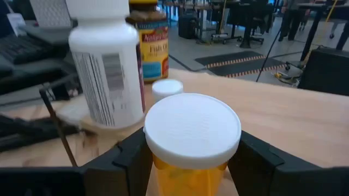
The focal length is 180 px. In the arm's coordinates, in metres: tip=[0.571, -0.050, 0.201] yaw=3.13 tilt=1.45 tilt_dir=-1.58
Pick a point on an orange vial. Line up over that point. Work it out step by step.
Orange vial: pixel (192, 147)
Going straight down, the gripper lands at: (190, 128)
Offset right in the image ≈ -0.002 m
Offset up in the image ≈ -0.032 m
Image right, in the arm's axes = (cos(yaw), sin(yaw)) = (cos(3.13), sin(3.13)) = (-1.000, 0.012)
Image up, in the arm's axes = (-sin(yaw), cos(yaw)) = (-0.012, -1.000)
Move = offset right × image right + offset up × image up = -0.002 × (-1.000, 0.012) + (-0.032) × (-0.012, -1.000) = (0.002, 0.032) m
Goal = tip + move = (0.571, -0.050) + (0.002, 0.032) = (0.573, -0.018) m
Length of the move = √(0.002² + 0.032²) = 0.032 m
Lined up before the move (within 0.02 m)? 0.032 ≥ 0.02, so no
